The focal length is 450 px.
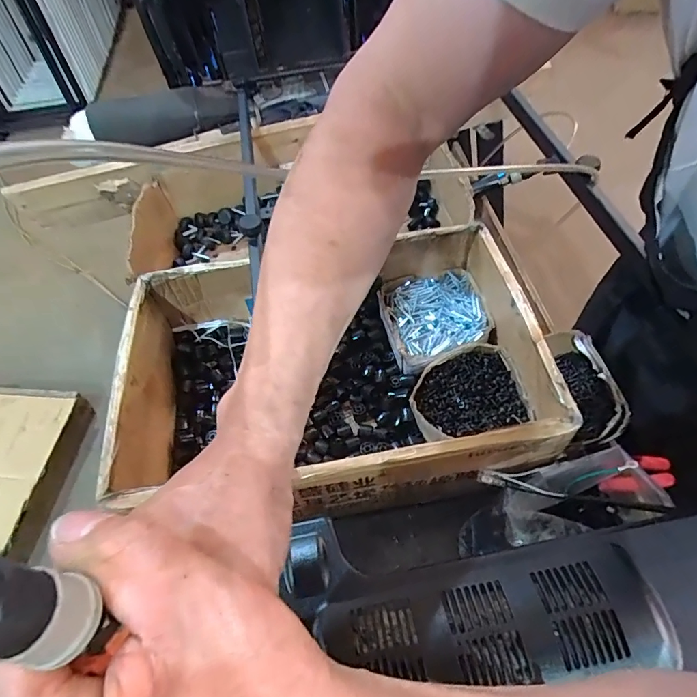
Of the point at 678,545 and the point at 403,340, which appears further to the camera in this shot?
the point at 403,340

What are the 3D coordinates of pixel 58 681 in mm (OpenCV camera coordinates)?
(-89, 102, 138)

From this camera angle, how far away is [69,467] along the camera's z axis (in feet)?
4.741

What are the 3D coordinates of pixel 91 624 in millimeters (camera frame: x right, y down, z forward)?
(-80, 86, 139)

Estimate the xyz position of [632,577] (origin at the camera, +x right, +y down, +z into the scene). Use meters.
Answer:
(0.216, 0.174, 0.340)

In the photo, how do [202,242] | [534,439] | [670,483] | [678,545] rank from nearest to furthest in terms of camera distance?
1. [678,545]
2. [534,439]
3. [670,483]
4. [202,242]

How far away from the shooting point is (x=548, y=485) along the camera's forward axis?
504 mm

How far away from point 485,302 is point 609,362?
0.645 ft

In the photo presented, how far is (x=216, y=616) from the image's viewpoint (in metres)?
0.152

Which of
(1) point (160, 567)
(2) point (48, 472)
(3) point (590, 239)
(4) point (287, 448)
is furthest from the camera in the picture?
(3) point (590, 239)

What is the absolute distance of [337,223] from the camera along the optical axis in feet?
0.909

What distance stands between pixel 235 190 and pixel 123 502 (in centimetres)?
74.7

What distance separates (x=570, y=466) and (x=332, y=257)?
1.340 ft

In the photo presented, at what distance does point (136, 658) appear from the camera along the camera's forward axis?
0.144 meters

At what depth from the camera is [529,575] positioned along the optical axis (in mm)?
346

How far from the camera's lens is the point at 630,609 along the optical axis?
32.8 cm

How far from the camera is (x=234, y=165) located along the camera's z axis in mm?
937

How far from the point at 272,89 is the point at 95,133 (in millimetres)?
440

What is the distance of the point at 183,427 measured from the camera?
0.689m

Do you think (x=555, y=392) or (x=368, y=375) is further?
(x=368, y=375)

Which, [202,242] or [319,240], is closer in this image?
[319,240]

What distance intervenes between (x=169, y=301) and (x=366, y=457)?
426mm

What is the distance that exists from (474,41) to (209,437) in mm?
587
